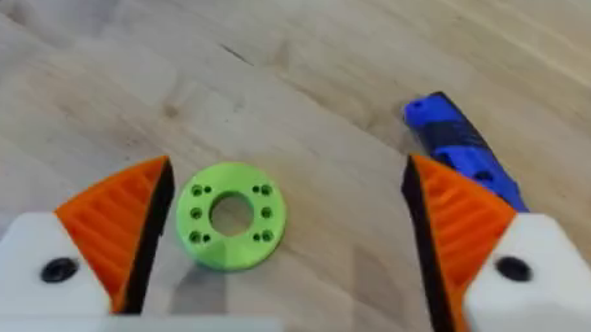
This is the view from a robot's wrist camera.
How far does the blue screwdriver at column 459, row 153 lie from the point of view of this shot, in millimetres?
421 millimetres
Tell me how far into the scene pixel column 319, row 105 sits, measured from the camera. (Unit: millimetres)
449 millimetres
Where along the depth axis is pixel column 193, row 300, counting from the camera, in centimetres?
38.4 centimetres
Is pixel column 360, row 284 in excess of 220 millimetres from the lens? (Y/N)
Y
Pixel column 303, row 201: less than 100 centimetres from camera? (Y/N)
Y
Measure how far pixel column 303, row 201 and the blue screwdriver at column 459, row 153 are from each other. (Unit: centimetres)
14.3 centimetres
